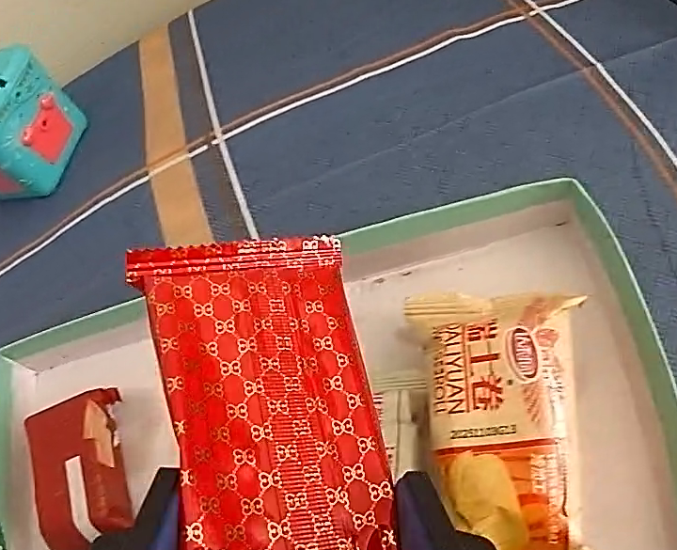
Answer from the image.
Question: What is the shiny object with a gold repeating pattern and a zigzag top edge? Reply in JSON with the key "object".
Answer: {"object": "red foil packet"}

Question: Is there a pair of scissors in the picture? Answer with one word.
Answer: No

Question: What is the depth value of the spot seen at <502, 413>? (Unit: centimetres) No need to be exact. Answer in JSON.
Answer: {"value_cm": 17}

Question: What's the length of the vector from the long red foil packet seen at <276, 460> to the spot seen at <502, 413>? (Unit: centimetres) No need to be exact. Answer in JSON.
Answer: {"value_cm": 9}

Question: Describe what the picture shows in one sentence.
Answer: A gripper holds a red patterned packet over a shallow green-edged box containing other packaged items, set on a blue cloth with striped lines, with a turquoise object off to the left.

Question: From this vantage point, how far off is the long red foil packet seen at <276, 460>? (Unit: centimetres) No need to be exact. Answer in JSON.
Answer: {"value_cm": 11}

